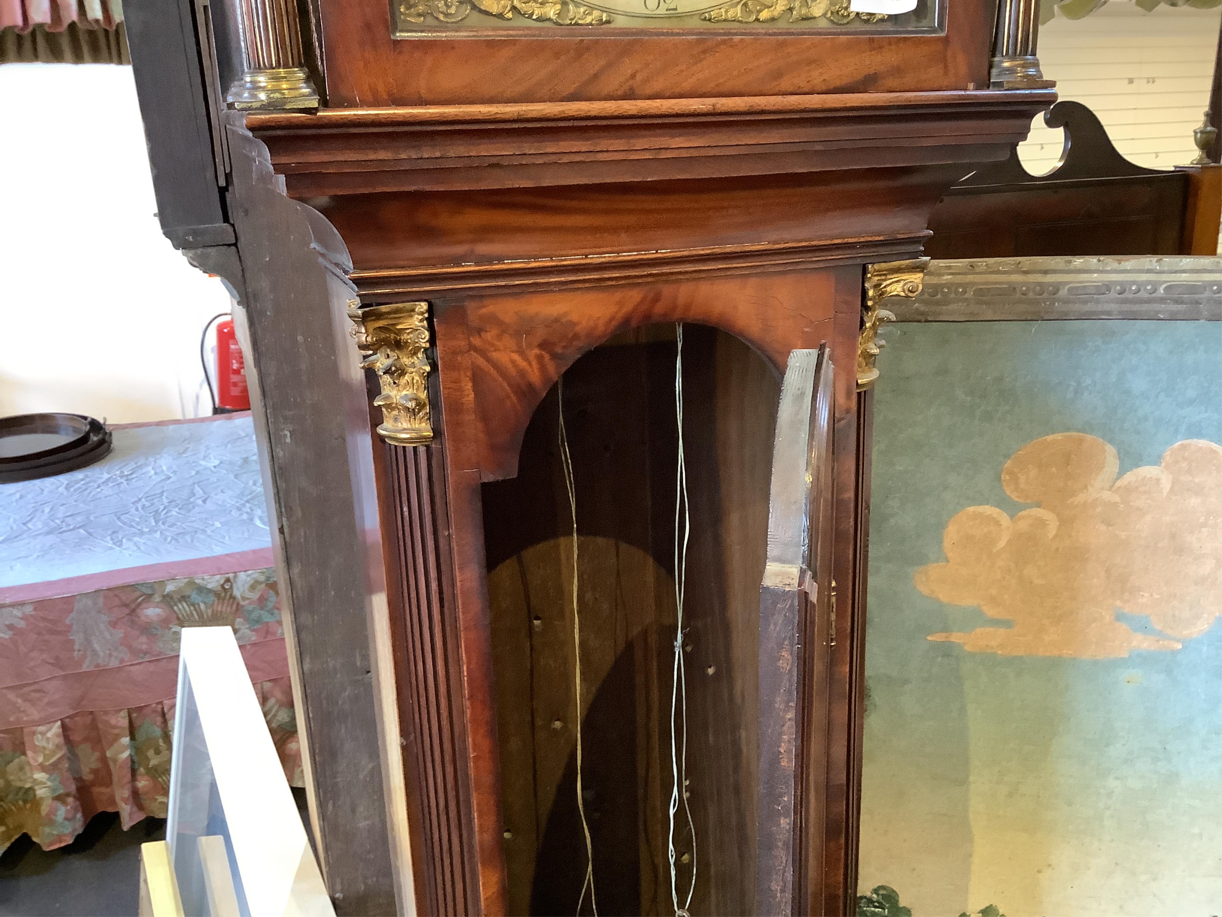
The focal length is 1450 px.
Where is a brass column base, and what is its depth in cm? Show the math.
Pixel: (274, 89)
Opposite edges: (229, 91), (315, 89)
Size in pixels = √((315 - 229)² + (91 - 89)²) = 86 px
Actual size ≈ 4.7 cm
Distance from the camera = focal length × actual size / size in pixels = 1450 × 4.7 / 86 = 79.2 cm
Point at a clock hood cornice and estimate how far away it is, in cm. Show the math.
Pixel: (637, 138)
Opposite edges: (270, 150), (1052, 102)
Size in pixels = √((1052 - 270)² + (150 - 102)²) = 783 px
Actual size ≈ 46.8 cm
Distance from the camera = focal length × actual size / size in pixels = 1450 × 46.8 / 783 = 86.7 cm
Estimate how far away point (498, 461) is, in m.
0.941
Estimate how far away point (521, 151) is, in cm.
84.2
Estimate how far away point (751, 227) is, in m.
0.946
